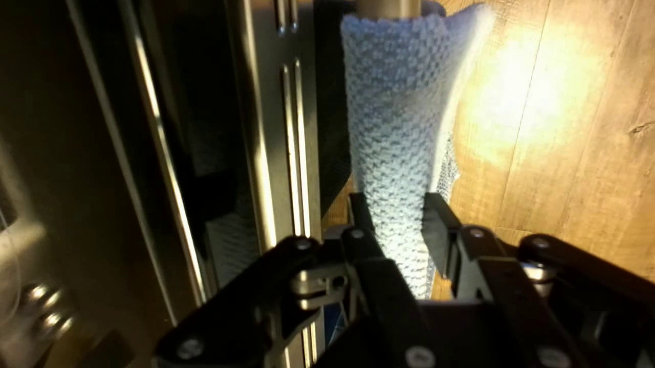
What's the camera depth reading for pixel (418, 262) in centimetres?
approx. 17.8 centimetres
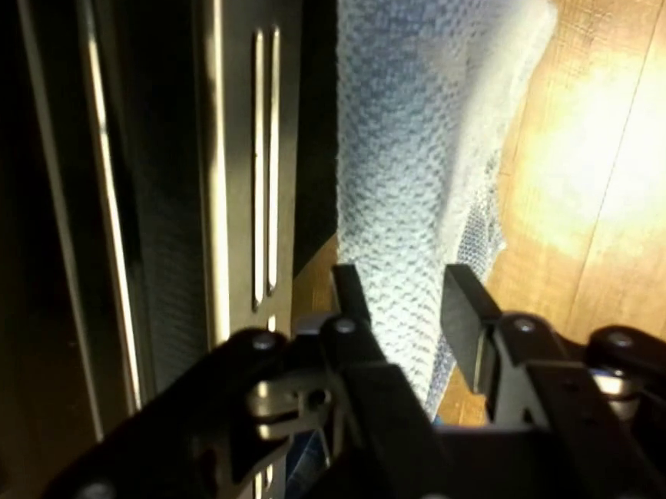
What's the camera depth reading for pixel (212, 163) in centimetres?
approx. 17.4 centimetres
